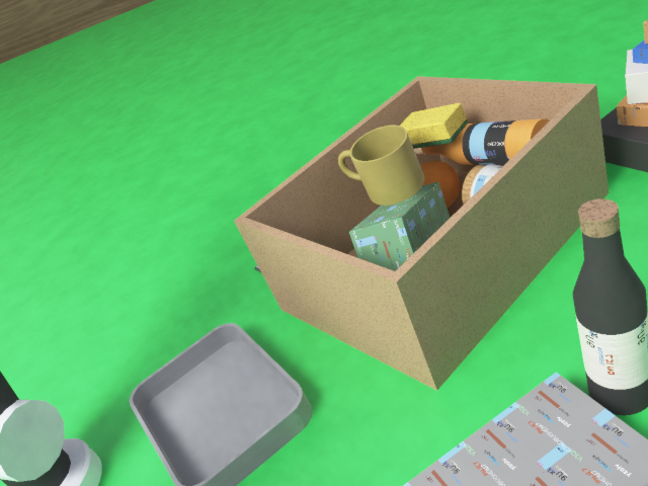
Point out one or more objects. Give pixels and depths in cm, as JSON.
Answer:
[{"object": "bottle", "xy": [611, 314], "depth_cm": 53.1}, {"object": "tray", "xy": [220, 409], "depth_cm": 80.3}, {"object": "mug", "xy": [387, 171], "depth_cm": 81.4}, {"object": "box", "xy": [400, 228], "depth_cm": 73.7}]

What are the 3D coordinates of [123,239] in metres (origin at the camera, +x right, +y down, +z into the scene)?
(-0.424, -0.007, 1.304)

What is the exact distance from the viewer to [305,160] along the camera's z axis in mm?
1297

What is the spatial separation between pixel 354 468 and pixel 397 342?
14.4cm

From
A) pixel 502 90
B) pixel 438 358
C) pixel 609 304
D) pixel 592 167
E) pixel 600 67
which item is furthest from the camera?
pixel 600 67

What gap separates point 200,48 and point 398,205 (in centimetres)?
179.8

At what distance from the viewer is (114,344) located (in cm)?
100.8

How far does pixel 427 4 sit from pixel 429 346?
1426 millimetres

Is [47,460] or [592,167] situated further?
[592,167]

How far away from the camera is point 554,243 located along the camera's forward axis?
80.7 cm

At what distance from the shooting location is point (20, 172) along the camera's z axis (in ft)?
6.331

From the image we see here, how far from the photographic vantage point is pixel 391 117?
968 millimetres

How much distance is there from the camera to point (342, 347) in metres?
0.818

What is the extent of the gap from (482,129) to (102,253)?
82.0 centimetres

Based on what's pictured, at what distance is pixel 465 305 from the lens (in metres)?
0.706

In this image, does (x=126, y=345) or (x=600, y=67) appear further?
(x=600, y=67)

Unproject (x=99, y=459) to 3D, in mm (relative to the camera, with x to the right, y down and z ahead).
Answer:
(-292, 281, 806)

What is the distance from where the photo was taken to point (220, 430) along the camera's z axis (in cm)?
77.4
